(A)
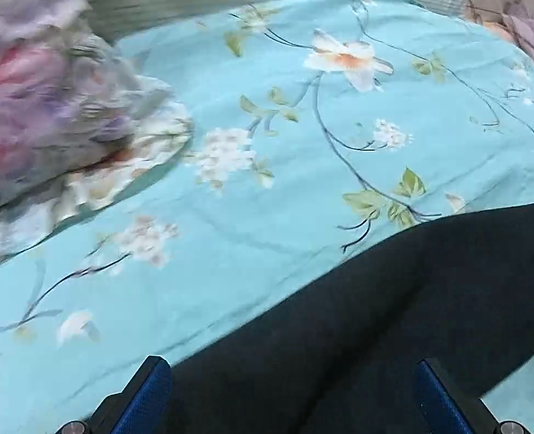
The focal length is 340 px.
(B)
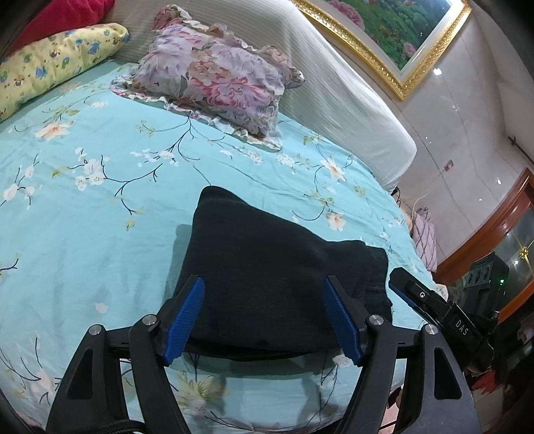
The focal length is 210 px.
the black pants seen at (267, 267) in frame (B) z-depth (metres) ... 0.18
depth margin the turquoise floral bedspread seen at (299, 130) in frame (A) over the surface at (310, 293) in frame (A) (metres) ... 0.11
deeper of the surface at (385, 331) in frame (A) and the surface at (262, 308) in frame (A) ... surface at (262, 308) in frame (A)
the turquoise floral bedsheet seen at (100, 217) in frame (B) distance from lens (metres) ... 0.18
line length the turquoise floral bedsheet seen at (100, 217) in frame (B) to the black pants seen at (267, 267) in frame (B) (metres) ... 0.19
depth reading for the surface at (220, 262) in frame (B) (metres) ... 0.17
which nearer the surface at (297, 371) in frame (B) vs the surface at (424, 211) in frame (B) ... surface at (297, 371) in frame (B)
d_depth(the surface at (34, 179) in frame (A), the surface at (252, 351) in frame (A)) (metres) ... 0.08
